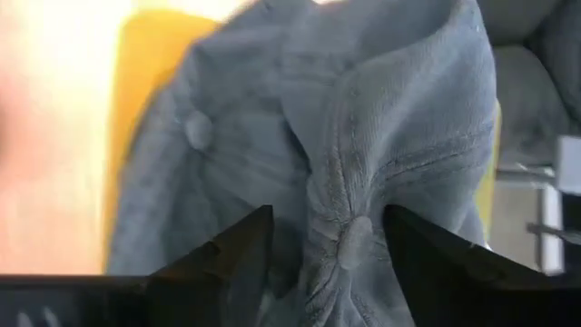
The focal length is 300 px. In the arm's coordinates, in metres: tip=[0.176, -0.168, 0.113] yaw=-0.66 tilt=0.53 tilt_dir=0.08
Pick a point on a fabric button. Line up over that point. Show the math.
Fabric button: at (357, 241)
Spot straight below the gripper: (320, 217)
Error right in the image ~ 0.001 m
Error up in the image ~ -0.004 m
Image right, in the arm's axes = (cos(yaw), sin(yaw)) = (cos(-0.66), sin(-0.66)) = (0.790, -0.613)
Image up, in the arm's axes = (-sin(yaw), cos(yaw)) = (0.613, 0.790)
Move = error right * image right + error up * image up = 0.001 * (0.790, -0.613) + (-0.004) * (0.613, 0.790) = (-0.002, -0.004) m
Goal = tip + move = (0.176, -0.168) + (-0.002, -0.004) = (0.174, -0.172) m
Length of the move = sqrt((-0.002)**2 + (-0.004)**2) = 0.004 m
Lined up to begin with (within 0.02 m)? 0.004 < 0.02, so yes
